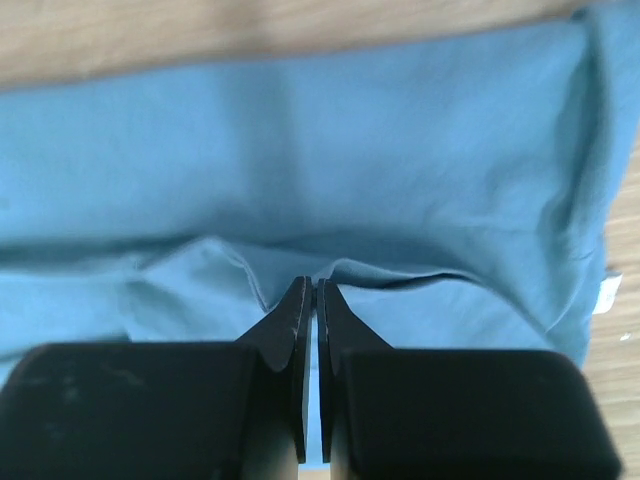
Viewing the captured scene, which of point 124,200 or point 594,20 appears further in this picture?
point 124,200

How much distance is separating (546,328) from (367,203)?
0.393ft

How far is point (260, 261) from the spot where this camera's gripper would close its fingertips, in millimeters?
41

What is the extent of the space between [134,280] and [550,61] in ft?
0.692

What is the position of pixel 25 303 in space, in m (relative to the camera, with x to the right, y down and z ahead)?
(-0.167, 0.036, 0.218)

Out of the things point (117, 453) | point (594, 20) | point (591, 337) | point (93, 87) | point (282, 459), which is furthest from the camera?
point (591, 337)

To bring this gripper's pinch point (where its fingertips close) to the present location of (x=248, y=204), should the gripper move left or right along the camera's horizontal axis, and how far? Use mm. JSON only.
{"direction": "left", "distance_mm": 33}

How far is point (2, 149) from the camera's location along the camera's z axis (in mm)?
176

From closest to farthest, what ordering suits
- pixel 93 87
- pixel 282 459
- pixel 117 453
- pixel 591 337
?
pixel 117 453 → pixel 282 459 → pixel 93 87 → pixel 591 337

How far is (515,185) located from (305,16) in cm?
11.8

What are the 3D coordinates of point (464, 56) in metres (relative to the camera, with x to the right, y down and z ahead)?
(0.059, -0.075, 0.160)

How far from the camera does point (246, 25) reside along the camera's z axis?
0.535 feet

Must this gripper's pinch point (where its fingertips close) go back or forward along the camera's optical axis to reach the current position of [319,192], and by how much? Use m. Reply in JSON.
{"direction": "forward", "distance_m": 0.038}

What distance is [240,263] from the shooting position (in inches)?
7.36

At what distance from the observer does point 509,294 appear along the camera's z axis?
201 mm

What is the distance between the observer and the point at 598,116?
5.84 inches

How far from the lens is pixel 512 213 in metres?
0.184

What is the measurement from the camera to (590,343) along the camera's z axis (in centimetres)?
23.0

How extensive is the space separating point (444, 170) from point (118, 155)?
0.148m

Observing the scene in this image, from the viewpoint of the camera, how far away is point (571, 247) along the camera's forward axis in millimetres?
181

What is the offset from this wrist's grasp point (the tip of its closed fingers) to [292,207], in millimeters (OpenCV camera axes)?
(-11, -34, 42)

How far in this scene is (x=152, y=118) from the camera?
0.549 feet

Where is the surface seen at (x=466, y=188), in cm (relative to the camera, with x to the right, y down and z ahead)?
(6.8, -2.4, 18.2)

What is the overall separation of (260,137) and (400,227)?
79mm

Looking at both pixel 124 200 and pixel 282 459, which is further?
pixel 124 200

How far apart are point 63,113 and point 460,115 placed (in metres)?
0.173
